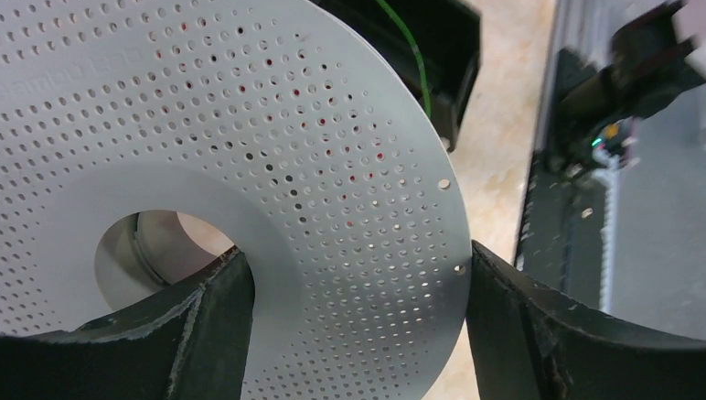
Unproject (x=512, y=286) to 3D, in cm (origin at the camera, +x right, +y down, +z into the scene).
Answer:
(3.9, 2.1, 9.6)

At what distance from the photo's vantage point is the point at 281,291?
0.432 feet

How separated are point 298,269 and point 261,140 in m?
0.043

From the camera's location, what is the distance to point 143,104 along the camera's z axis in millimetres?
112

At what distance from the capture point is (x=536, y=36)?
52.7 cm

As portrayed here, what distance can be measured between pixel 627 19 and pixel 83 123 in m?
0.773

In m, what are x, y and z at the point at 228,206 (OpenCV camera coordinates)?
(-0.039, 0.002, 0.123)

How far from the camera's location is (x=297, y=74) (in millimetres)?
108

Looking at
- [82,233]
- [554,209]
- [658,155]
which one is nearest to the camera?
[82,233]

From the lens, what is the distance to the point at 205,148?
0.116 meters

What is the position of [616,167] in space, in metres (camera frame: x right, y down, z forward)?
(0.347, -0.043, 0.508)

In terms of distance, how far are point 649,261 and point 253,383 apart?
0.530 m

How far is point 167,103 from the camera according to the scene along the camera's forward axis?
11.2 cm

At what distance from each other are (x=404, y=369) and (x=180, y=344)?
88 millimetres

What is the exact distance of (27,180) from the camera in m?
0.120

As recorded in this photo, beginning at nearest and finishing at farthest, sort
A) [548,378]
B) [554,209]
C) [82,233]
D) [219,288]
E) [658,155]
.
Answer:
[548,378], [219,288], [82,233], [554,209], [658,155]

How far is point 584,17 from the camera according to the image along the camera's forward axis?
0.577 metres

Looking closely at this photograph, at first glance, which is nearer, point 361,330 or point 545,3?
point 361,330

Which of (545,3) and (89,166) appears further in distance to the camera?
(545,3)

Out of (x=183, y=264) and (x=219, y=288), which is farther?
(x=183, y=264)

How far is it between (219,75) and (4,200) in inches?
3.08

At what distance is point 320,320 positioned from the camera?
0.135 metres

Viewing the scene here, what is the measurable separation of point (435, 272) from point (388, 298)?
0.060ft
